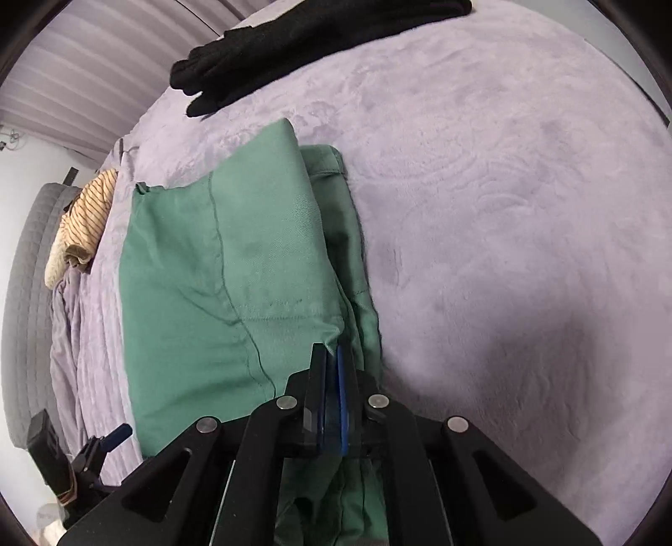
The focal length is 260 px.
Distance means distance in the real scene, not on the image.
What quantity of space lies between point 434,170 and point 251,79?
0.293m

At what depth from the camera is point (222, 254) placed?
15.1 cm

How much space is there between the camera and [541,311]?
80 millimetres

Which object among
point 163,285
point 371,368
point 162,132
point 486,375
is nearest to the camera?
point 486,375

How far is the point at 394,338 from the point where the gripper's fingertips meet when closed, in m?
0.034

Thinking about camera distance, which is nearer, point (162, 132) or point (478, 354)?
point (478, 354)

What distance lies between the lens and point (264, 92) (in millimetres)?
234

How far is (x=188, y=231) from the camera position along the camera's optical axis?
17.0 cm

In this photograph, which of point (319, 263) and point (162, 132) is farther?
point (162, 132)

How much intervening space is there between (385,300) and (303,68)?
27.0 centimetres

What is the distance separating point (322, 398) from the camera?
78mm

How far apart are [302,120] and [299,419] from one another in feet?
0.683

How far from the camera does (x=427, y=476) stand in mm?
44

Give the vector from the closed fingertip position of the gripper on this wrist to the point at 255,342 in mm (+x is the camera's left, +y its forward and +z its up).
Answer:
(42, 7, 5)

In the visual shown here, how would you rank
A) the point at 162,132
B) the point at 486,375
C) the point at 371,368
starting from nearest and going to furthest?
the point at 486,375
the point at 371,368
the point at 162,132

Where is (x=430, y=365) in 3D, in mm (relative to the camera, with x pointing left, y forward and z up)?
(-44, 102, -35)

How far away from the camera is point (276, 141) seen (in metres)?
0.137

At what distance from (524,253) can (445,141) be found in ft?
0.238

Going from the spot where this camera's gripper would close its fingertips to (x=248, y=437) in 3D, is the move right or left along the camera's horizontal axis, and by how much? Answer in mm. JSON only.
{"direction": "left", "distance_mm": 23}

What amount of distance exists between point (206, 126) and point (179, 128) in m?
0.161

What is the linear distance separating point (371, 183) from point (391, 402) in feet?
0.371

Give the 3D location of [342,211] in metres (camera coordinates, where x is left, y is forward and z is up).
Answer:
(-0.007, 0.141, 0.042)

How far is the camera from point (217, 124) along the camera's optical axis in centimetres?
26.2

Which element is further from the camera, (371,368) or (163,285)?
(163,285)

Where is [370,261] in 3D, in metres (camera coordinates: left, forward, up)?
(-0.021, 0.130, 0.013)

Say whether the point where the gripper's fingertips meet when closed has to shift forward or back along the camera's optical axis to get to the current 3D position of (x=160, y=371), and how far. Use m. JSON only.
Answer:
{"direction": "forward", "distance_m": 0.026}

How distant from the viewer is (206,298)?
153 mm
